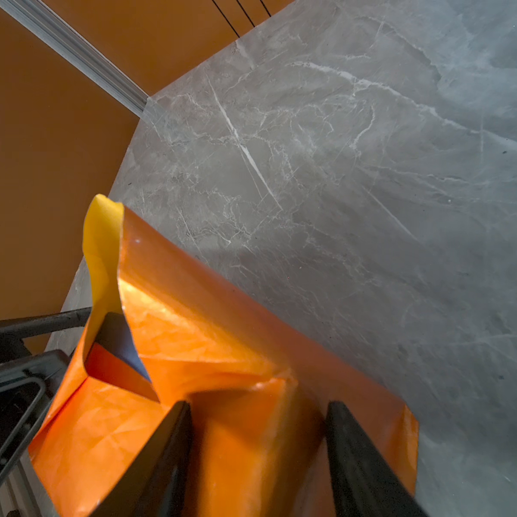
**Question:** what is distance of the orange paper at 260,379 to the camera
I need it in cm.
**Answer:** About 8.2 cm

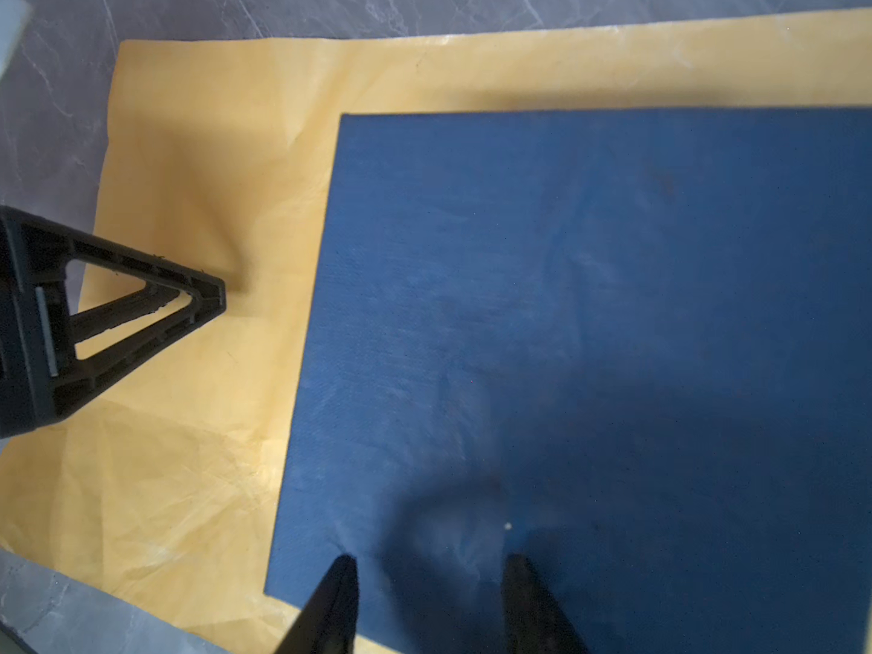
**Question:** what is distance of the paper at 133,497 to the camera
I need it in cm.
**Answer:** About 20.9 cm

